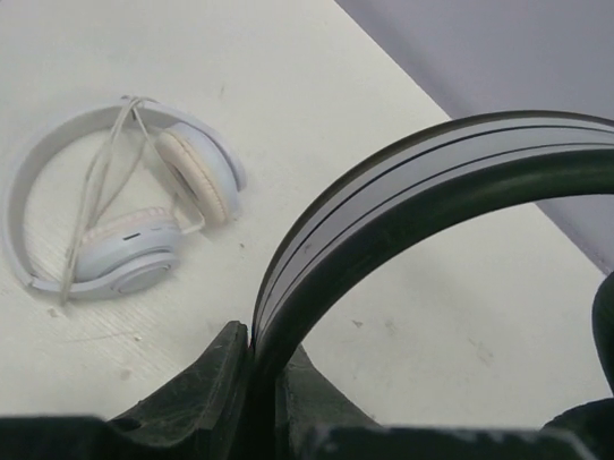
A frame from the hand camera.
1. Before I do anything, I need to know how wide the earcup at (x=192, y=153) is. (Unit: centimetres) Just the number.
4.0
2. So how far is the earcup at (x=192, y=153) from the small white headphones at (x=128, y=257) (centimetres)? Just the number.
9.8
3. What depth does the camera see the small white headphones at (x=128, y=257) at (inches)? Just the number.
14.4
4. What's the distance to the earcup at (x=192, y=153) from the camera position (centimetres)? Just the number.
39.3
